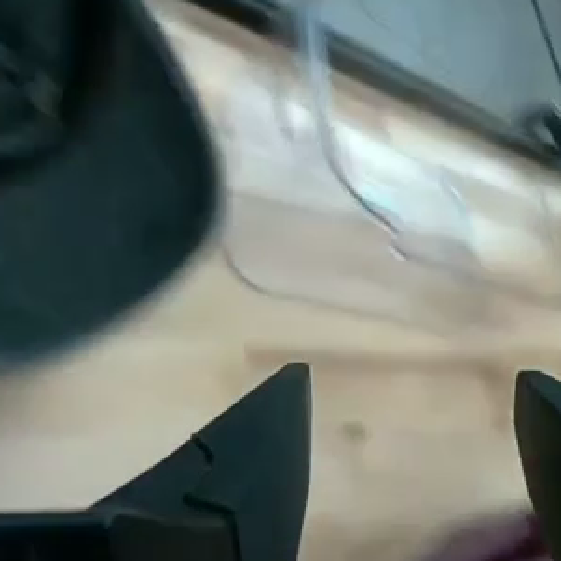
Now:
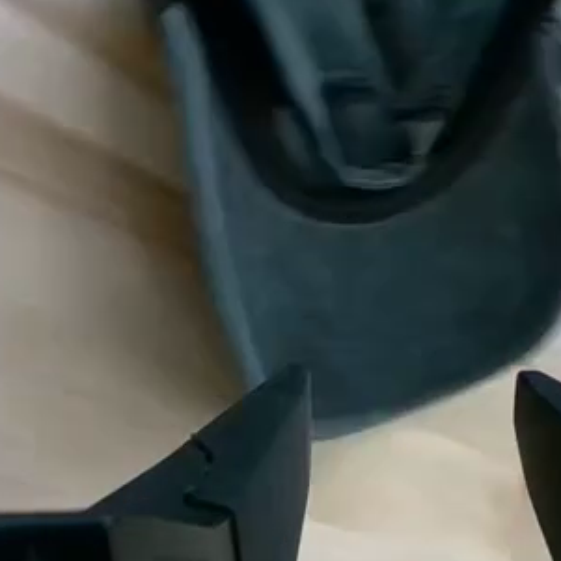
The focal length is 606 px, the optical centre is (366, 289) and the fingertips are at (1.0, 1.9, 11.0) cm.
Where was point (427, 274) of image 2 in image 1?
[83, 211]
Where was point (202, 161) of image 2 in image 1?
out of view
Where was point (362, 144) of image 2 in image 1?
out of view
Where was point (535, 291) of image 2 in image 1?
[191, 196]
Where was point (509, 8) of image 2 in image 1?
out of view
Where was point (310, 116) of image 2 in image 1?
out of view
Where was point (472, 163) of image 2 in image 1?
[98, 106]
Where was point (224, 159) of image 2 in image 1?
out of view
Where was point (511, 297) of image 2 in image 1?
[171, 208]
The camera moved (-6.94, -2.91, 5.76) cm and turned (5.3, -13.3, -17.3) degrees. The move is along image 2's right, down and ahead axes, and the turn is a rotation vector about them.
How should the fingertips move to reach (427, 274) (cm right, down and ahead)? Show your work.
In image 1: (83, 211)
Lens distortion: small
Without the rotation = (83, 211) rotated by (-5.3, 13.3, 17.3) degrees = (265, 217)
Shift in x = 265 - 427 = -162 px
Pixels from centre = 265 - 366 = -101 px
Depth = (focal length * move right - pixels from centre * move ahead) / shift = (606 * (-6.94) - (-101) * 5.76) / (-162) = (-4205.64 - (-581.76)) / (-162) = -3623.88 / (-162) = 22.4 cm
Right of the camera = (x - centre x) * depth / focal length = (427 - 366) * 22.4 / 606 = 2.3 cm
Down from the camera = (y - centre y) * depth / focal length = (274 - 289) * 22.4 / 606 = -0.6 cm
Offset = (right, down, depth) - fingertips = (2.3, -0.6, 22.4) - (1.0, 1.9, 11.0) = (1.3, -2.5, 11.4) cm
Between the fingers? no
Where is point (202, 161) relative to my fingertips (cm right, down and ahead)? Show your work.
In image 1: out of view, so can't triangulate
Depth by eye ≈ 14.9 cm
Right of the camera = (x - centre x) * depth / focal length = (202 - 366) * 14.9 / 606 = -4.0 cm
Down from the camera = (y - centre y) * depth / focal length = (161 - 289) * 14.9 / 606 = -3.1 cm
Offset = (right, down, depth) - fingertips = (-4.0, -3.1, 14.9) - (1.0, 1.9, 11.0) = (-5.0, -5.0, 3.9) cm
Between the fingers? no
